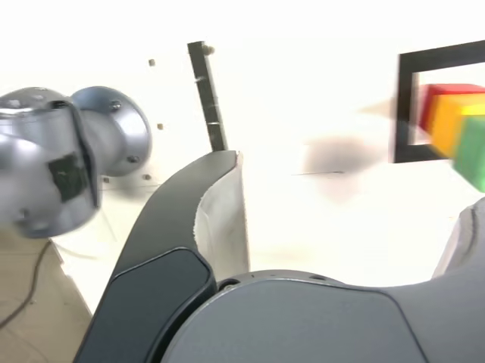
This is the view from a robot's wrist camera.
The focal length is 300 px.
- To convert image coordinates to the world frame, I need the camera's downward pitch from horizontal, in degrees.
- 62°
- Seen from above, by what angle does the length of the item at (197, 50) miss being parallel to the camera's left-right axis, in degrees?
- 80°
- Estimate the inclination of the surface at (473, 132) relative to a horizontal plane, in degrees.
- 87°
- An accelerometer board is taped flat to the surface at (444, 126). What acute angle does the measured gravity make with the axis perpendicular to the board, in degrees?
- 88°
